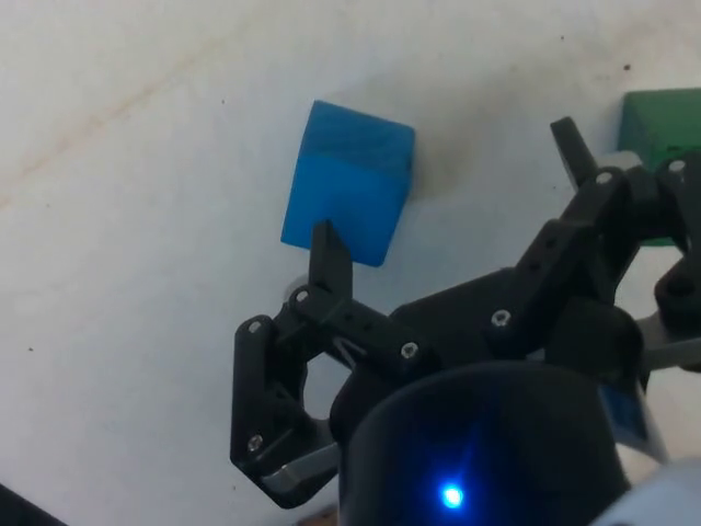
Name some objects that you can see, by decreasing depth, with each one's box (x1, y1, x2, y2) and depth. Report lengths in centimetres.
blue wooden block: [281, 101, 415, 266], 27.4 cm
green block: [618, 89, 701, 171], 26.4 cm

